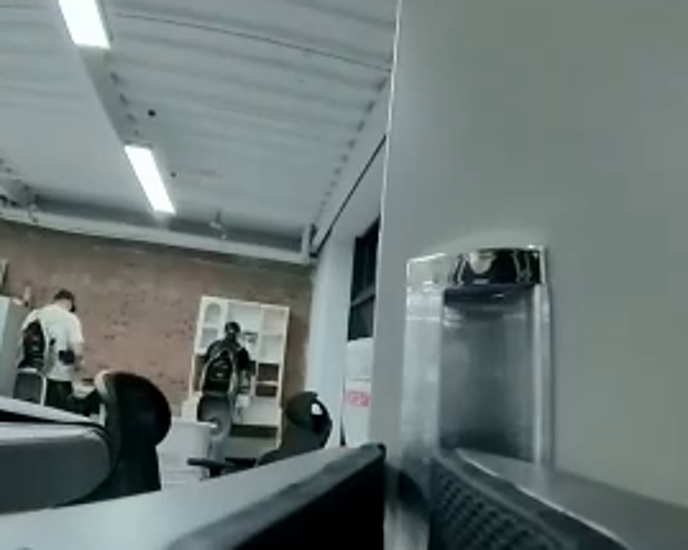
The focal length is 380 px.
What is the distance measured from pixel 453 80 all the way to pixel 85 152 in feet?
12.865

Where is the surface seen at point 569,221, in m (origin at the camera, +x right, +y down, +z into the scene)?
(0.063, -0.015, 0.097)

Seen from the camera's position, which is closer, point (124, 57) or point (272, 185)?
point (124, 57)

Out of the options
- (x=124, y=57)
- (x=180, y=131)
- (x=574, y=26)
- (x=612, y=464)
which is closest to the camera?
(x=612, y=464)

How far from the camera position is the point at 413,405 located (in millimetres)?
111

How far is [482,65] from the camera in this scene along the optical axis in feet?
0.397

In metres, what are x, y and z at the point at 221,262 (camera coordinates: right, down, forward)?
(-1.477, -0.148, 4.676)

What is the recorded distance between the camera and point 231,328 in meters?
3.852

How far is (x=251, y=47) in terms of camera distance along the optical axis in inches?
80.89

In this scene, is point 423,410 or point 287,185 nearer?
point 423,410

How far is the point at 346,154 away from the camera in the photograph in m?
3.077

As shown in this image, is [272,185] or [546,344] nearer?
[546,344]

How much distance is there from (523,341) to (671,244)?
0.050 m

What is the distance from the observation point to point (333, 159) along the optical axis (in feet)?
10.408

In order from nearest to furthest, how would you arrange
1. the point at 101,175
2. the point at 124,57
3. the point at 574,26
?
the point at 574,26 → the point at 124,57 → the point at 101,175

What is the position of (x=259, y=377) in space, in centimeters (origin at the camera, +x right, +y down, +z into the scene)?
(-95.9, 114.2, 434.1)

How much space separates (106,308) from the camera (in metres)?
4.288

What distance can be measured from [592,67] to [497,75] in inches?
1.27

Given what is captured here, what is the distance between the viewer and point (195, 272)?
180.56 inches

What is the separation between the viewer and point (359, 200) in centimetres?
328.5

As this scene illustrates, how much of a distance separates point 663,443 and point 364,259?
3.835m

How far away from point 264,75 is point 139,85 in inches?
36.37

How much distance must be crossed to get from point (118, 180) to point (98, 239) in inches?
47.40
